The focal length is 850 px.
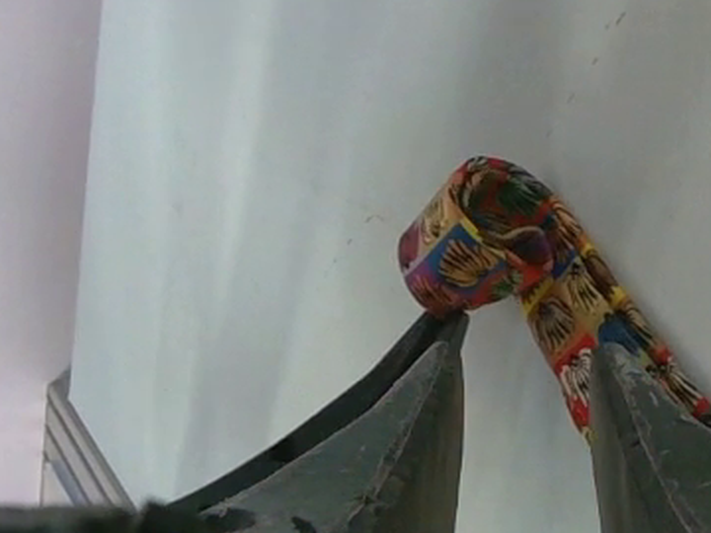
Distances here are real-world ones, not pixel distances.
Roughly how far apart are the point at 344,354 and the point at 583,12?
0.200m

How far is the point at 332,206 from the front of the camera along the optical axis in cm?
40.9

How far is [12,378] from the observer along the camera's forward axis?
2.624 feet

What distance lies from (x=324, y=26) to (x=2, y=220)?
1.389 feet

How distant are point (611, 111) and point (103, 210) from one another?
0.487m

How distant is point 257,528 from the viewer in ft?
0.251

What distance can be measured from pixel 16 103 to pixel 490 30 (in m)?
0.492

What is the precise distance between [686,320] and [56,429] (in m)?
0.669

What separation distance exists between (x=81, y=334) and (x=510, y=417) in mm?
497

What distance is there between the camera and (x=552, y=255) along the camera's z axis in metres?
0.279

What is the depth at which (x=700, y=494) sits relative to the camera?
76 millimetres

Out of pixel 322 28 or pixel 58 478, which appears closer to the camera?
pixel 322 28

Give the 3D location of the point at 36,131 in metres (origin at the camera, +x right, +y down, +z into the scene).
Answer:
(-0.240, -0.105, 0.715)

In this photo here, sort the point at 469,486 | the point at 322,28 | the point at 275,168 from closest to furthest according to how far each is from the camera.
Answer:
the point at 469,486
the point at 322,28
the point at 275,168

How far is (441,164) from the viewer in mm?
339

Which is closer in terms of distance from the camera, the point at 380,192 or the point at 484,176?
the point at 484,176

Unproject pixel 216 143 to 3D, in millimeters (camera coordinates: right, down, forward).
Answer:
(-77, -71, 511)

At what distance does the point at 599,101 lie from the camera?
0.883ft

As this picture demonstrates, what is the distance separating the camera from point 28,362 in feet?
2.632

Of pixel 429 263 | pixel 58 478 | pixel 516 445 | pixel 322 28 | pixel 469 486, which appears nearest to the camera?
pixel 429 263

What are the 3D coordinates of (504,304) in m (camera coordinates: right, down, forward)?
(0.056, 0.014, 0.313)

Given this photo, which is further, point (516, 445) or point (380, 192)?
point (380, 192)

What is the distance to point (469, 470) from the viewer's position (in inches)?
13.21
